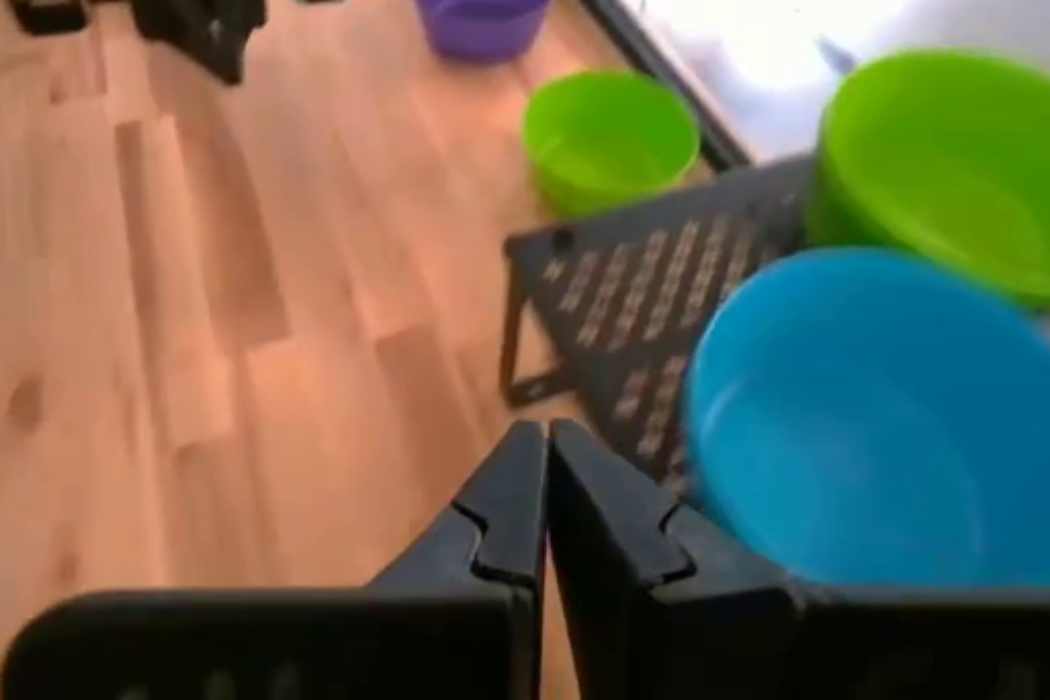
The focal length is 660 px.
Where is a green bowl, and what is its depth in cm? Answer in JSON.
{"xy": [973, 166], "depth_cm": 28.4}
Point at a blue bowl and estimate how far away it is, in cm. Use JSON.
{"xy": [909, 457], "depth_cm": 22.0}
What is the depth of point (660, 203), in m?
0.293
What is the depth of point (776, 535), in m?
0.208
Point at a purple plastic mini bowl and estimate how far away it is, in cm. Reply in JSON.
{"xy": [482, 1], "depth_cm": 58.6}
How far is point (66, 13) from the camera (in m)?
0.349
